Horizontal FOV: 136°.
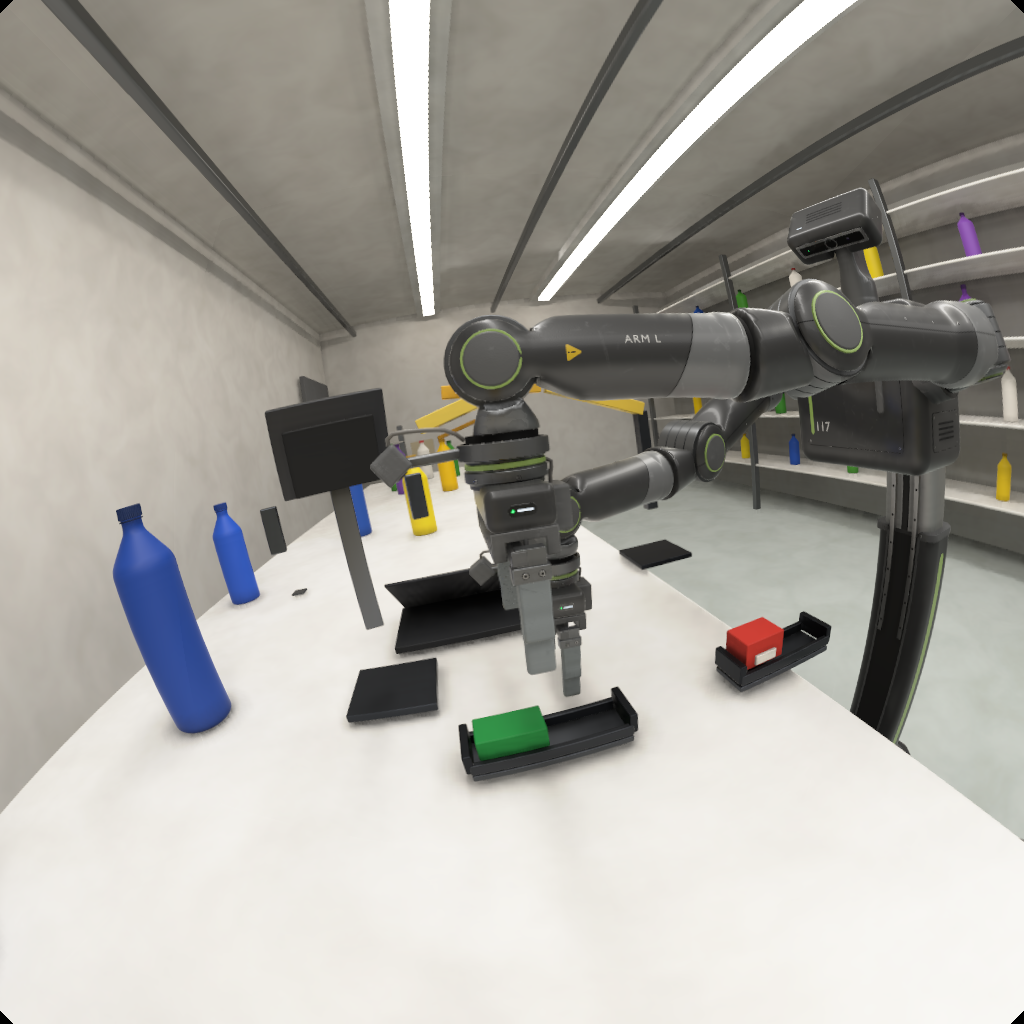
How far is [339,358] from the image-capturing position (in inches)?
241.44

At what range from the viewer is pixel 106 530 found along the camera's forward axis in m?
1.40

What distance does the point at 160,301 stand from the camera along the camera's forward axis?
1.89 meters

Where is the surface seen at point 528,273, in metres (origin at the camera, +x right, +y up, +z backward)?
(0.223, 3.217, -5.203)

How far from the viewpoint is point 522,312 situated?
21.188 ft

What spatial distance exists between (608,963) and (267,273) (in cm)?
487.7

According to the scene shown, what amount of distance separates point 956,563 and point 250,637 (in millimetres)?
3787

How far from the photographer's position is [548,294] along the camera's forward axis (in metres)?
5.88

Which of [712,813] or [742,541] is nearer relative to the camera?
[712,813]

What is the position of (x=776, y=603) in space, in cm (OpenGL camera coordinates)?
(154.6, -53.5, -215.5)

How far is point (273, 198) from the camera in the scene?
2188 millimetres

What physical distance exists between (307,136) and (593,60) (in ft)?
5.57

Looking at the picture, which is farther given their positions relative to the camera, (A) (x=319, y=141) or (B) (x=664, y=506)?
(B) (x=664, y=506)

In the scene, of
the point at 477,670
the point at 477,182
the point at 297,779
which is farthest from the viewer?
the point at 477,182

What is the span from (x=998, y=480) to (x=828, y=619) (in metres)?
1.61

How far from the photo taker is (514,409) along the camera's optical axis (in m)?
0.28

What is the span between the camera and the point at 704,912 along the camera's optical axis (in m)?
0.20

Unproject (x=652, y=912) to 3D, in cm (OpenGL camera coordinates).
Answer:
(10.6, -30.3, -21.3)

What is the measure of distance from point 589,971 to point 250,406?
4.19 m

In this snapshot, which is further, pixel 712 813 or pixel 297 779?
pixel 297 779

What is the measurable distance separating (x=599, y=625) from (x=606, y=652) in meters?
0.09

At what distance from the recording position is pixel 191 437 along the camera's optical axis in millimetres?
2309

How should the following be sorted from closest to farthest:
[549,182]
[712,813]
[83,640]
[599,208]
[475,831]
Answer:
[712,813]
[475,831]
[83,640]
[549,182]
[599,208]
